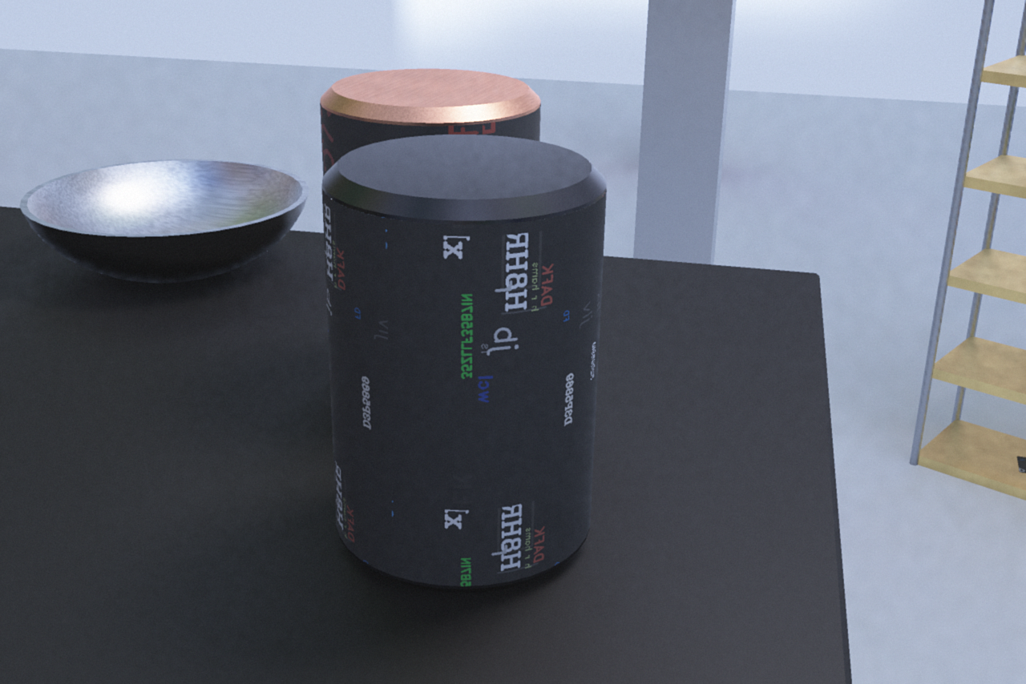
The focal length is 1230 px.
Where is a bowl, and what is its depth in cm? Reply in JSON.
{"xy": [166, 211], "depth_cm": 61.0}
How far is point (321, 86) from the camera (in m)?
4.568
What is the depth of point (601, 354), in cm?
48.4
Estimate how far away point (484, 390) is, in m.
0.304
